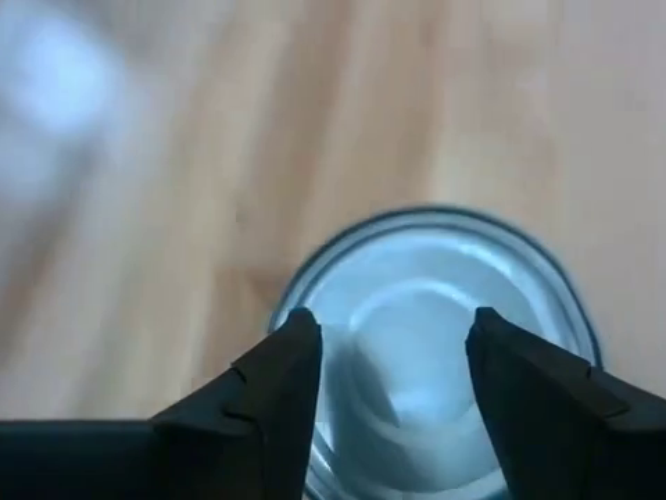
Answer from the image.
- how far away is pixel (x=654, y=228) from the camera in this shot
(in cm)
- 14 centimeters
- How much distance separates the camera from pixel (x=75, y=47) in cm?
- 30 centimeters
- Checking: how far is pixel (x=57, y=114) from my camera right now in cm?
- 27 centimeters
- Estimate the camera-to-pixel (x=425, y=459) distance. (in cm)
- 12 centimeters
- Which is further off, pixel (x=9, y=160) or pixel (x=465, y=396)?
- pixel (x=9, y=160)
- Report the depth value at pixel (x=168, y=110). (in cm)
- 24 centimeters
